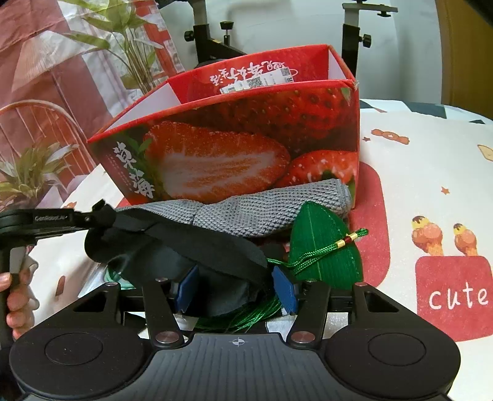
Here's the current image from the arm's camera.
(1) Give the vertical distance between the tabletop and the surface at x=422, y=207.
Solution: 0.0 cm
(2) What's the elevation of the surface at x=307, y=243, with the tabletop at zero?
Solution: 4.6 cm
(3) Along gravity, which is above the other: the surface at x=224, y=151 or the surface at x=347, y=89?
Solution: the surface at x=347, y=89
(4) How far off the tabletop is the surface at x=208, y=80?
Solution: 9.9 cm
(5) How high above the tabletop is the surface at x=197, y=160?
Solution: 6.9 cm
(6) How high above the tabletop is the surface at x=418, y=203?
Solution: 0.0 cm
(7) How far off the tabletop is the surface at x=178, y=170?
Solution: 6.0 cm
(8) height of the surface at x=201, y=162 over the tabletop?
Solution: 6.7 cm
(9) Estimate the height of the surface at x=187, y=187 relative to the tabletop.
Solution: 3.5 cm
